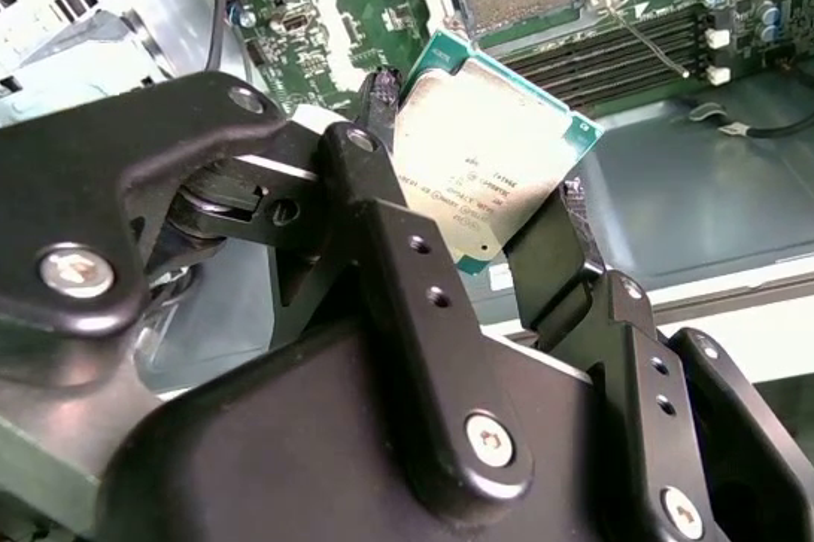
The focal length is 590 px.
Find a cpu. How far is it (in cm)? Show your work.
Pixel: (474, 170)
Edges: (406, 89), (539, 204)
Size in pixels = sqrt((539 - 406)^2 + (204 - 89)^2) = 176 px
Real size ≈ 4.4 cm
Depth = focal length * real size / size in pixels = 590 * 4.4 / 176 = 14.8 cm
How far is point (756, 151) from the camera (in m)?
0.278
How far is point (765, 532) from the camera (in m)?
0.095
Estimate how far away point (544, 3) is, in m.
0.291
